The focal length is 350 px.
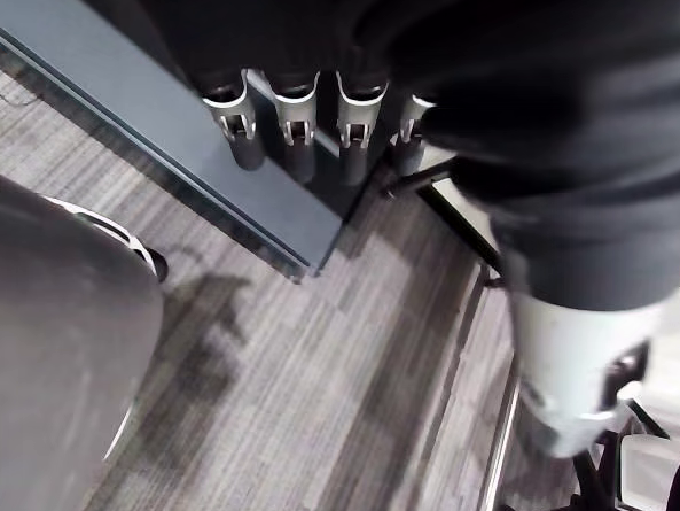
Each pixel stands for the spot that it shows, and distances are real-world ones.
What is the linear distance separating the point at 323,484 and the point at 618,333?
723 mm

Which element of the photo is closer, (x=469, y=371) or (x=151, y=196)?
(x=151, y=196)

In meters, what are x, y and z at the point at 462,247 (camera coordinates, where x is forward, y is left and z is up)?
(0.966, -0.340, 0.022)

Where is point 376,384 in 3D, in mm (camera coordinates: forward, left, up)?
(754, -80, -278)

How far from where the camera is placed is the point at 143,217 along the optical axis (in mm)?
584

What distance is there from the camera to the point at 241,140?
13.7 centimetres

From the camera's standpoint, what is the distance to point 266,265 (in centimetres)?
67.5

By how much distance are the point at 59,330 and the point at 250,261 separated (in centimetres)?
51.5

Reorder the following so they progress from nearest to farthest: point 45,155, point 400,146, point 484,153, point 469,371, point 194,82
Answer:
point 484,153
point 194,82
point 400,146
point 45,155
point 469,371

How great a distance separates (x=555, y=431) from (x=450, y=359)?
81.5 centimetres

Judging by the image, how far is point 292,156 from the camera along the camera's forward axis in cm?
15.8

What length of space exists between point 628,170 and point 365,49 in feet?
0.159

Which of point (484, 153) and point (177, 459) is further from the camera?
point (177, 459)

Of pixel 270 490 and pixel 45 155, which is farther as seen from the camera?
pixel 270 490

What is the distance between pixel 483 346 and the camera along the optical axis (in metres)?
0.941

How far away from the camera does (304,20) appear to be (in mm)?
67

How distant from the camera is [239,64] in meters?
0.082

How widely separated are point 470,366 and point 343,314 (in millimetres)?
404

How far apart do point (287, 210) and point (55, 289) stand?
41.6cm

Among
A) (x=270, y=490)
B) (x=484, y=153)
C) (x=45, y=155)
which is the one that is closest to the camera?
(x=484, y=153)

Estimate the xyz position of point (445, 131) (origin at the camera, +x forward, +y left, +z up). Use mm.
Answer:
(65, -20, 23)

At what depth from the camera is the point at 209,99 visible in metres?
0.114

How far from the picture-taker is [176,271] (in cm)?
59.6
